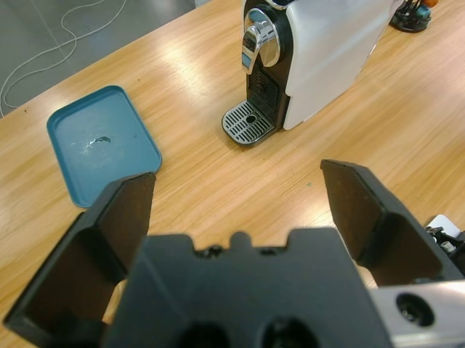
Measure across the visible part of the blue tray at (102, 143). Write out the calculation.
Real size: about 17.0 cm
Edges: (59, 165), (141, 122)
Size in pixels = sqrt((141 - 59)^2 + (165 - 122)^2) = 93 px
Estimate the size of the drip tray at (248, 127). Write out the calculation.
Real size: about 7.4 cm
Edges: (232, 139), (260, 112)
Size in pixels = sqrt((260 - 232)^2 + (139 - 112)^2) = 39 px
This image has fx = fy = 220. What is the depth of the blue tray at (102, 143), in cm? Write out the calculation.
Distance = focal length * real size / size in pixels = 220 * 17.0 / 93 = 40.2 cm
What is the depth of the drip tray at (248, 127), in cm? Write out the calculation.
Distance = focal length * real size / size in pixels = 220 * 7.4 / 39 = 41.7 cm
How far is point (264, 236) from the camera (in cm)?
35.3
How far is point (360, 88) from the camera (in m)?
0.44
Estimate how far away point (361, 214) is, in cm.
8.4
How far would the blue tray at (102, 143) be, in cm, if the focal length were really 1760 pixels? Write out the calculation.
Distance = focal length * real size / size in pixels = 1760 * 17.0 / 93 = 321.7 cm
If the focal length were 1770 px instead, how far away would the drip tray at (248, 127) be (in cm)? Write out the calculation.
Distance = focal length * real size / size in pixels = 1770 * 7.4 / 39 = 335.8 cm
